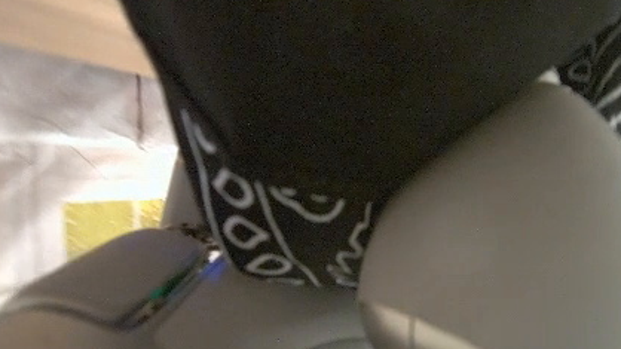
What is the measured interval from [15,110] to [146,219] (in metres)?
0.172

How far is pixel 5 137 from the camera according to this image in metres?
0.426

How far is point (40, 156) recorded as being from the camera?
440 mm

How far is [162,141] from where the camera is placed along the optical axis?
1.659 ft

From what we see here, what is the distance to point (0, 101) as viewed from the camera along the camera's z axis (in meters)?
0.425

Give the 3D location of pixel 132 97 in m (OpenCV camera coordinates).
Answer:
(-0.231, -0.093, 0.489)

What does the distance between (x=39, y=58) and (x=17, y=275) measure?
230mm

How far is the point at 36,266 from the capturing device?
430 millimetres

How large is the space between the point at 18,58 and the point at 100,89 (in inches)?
2.93

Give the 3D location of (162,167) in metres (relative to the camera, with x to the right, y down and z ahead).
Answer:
(-0.203, -0.007, 0.505)

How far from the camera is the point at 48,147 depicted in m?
0.443

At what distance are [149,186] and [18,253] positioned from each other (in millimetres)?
146

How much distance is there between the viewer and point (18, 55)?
0.433 meters

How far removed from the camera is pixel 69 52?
42.1cm

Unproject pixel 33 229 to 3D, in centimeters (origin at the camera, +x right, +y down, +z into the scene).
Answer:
(-31.4, 6.1, 43.1)

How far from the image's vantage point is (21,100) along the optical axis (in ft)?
1.420

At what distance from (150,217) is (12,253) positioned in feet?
0.450
